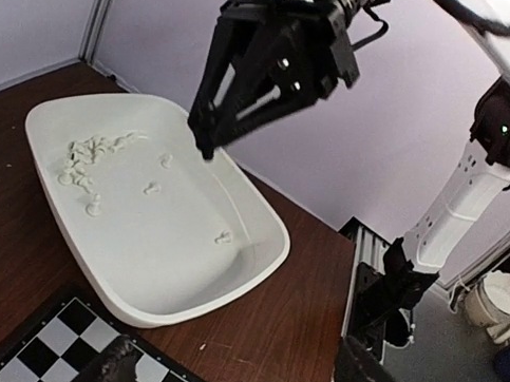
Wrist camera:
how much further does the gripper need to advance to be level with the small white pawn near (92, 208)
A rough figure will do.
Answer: Looks like 0.32 meters.
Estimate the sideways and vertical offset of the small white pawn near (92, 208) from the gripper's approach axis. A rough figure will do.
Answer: Go 0.19 meters left and 0.14 meters down.
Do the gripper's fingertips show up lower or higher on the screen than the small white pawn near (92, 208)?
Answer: In the picture, the gripper's fingertips appear lower than the small white pawn near (92, 208).
